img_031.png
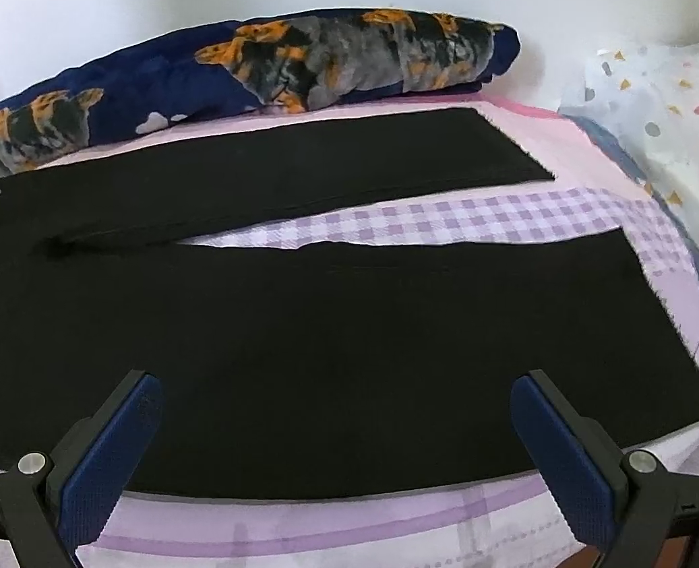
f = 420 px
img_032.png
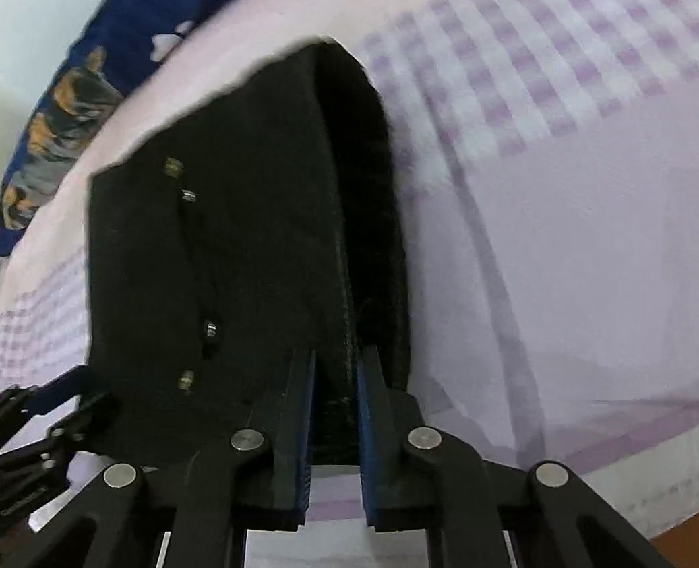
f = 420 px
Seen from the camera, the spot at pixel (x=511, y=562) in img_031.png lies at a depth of 17.2 cm.
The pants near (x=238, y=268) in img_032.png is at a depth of 15.4 cm.
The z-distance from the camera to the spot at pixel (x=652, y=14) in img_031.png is 58.6 cm.
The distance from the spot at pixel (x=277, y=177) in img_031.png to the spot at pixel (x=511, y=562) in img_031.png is 38.2 cm.
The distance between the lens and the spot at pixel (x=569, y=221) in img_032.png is 14.3 cm.
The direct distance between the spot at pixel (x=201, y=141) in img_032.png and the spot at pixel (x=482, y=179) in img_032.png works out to 12.9 cm.
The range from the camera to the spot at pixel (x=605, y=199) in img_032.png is 13.7 cm.
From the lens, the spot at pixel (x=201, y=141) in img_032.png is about 17.9 cm away.
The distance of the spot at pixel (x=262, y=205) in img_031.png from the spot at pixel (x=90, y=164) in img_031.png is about 26.9 cm.
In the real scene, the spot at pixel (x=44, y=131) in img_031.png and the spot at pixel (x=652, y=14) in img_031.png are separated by 116.8 cm, point to point.
